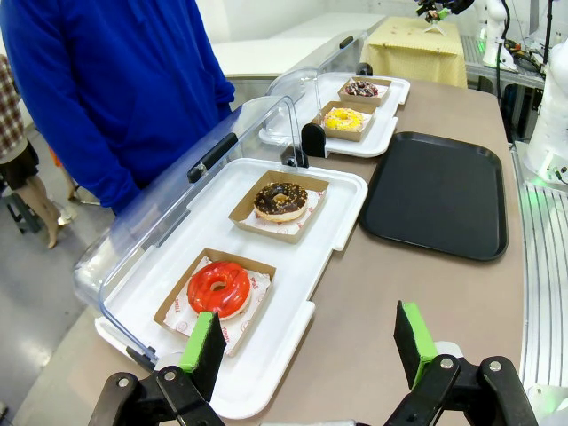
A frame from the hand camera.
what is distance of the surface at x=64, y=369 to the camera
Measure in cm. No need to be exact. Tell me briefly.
The camera sees the surface at x=64, y=369 at a depth of 133 centimetres.
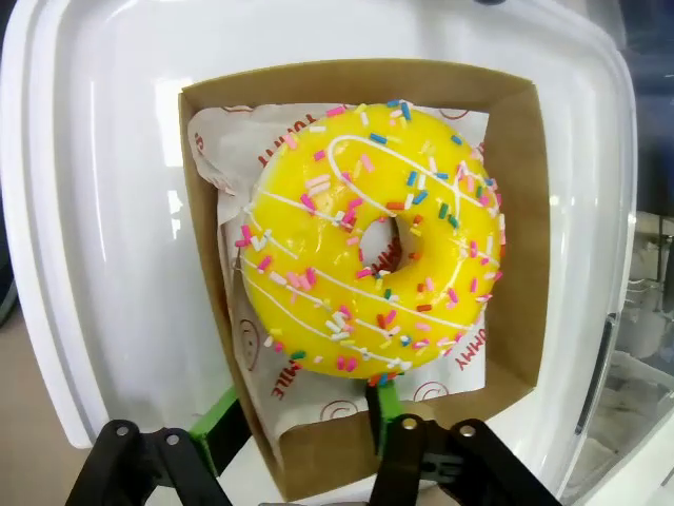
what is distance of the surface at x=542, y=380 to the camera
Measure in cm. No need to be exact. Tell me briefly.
The camera sees the surface at x=542, y=380 at a depth of 21 centimetres.
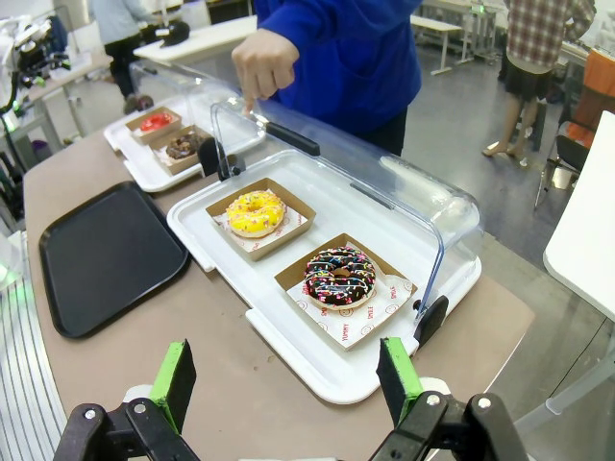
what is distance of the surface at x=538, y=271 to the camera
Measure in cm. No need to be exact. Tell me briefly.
The camera sees the surface at x=538, y=271 at a depth of 150 centimetres.
